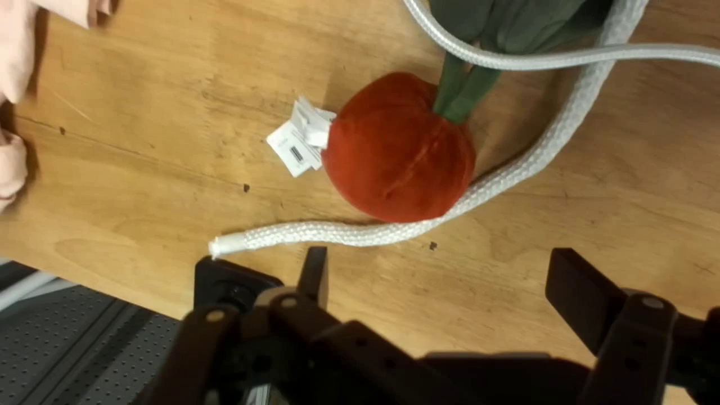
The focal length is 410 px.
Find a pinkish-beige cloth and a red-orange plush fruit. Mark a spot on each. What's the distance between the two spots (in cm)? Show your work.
Pinkish-beige cloth: pixel (13, 71), depth ≈ 28.7 cm
Red-orange plush fruit: pixel (398, 155), depth ≈ 19.1 cm
Offset across the image ≈ 26.8 cm
Depth offset = 28.7 − 19.1 = 9.6 cm
Straight-line distance = √(offset across the image² + depth offset²) = √(26.8² + 9.6²) = 28.5 cm
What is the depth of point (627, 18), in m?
0.185
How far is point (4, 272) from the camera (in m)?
0.885
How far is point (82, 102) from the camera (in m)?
0.303
